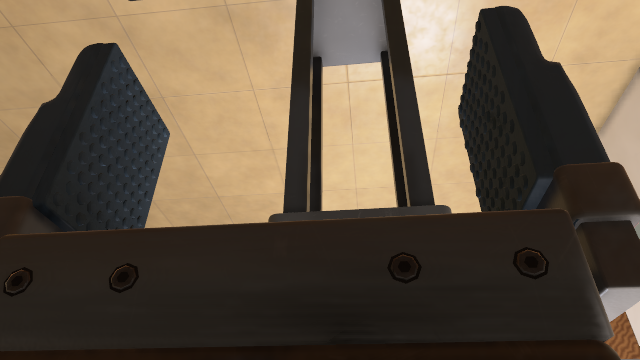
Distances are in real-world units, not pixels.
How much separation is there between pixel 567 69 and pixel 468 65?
1.556 m

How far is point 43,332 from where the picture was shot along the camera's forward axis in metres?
0.064

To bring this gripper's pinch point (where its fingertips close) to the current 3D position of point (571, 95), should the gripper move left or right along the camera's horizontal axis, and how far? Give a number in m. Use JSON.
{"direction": "right", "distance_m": 0.056}

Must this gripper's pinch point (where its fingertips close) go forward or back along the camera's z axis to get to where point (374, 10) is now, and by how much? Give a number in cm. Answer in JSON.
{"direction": "forward", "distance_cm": 61.0}

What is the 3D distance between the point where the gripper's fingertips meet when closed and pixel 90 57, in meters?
0.056

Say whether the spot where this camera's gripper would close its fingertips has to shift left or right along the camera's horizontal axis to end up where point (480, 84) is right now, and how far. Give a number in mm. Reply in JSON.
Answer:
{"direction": "right", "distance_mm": 47}

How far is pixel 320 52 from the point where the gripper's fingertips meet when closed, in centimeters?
71.4

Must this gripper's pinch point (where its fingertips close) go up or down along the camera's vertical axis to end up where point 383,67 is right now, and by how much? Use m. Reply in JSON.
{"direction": "up", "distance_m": 0.172}

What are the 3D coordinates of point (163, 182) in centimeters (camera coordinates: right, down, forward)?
(-71.5, 1.1, 198.2)

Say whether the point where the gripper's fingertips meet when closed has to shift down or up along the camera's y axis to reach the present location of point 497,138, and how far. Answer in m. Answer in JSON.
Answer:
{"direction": "down", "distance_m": 0.020}

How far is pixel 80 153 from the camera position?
99 millimetres

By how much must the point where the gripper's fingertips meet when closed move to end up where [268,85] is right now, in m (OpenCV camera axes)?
(-0.172, -0.296, 1.365)

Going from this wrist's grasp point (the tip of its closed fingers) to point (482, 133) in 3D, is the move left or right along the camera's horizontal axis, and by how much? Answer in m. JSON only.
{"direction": "right", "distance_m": 0.047}

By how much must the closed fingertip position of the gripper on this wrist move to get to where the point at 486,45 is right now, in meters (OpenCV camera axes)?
(0.045, -0.002, -0.025)

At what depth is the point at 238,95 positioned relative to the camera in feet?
5.027

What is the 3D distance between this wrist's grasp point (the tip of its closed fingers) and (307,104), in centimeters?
43.3

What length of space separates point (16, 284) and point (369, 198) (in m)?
2.036

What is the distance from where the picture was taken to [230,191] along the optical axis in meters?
2.040

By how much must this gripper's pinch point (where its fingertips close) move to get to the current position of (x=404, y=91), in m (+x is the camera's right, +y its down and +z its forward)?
(0.113, -0.083, 0.422)

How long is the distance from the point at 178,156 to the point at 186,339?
1.857 meters
